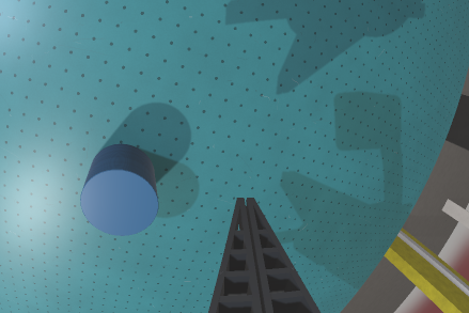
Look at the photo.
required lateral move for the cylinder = Left.
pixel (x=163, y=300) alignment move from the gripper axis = 0.058 metres to the left and 0.139 metres down.
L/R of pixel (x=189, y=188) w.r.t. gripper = Left.
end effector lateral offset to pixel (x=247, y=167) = 0.009 metres to the right.
